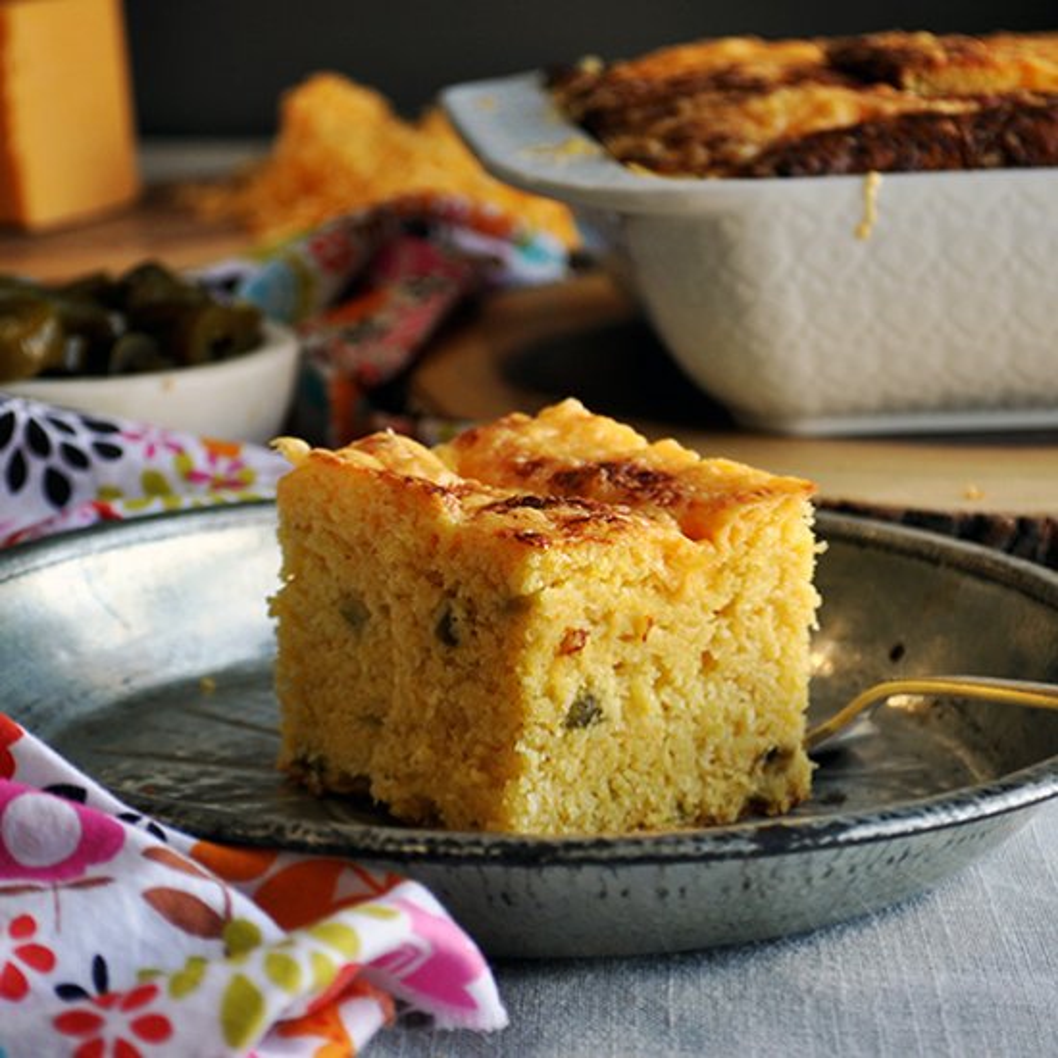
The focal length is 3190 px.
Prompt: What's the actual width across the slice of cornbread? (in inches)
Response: Roughly 2.6 in.

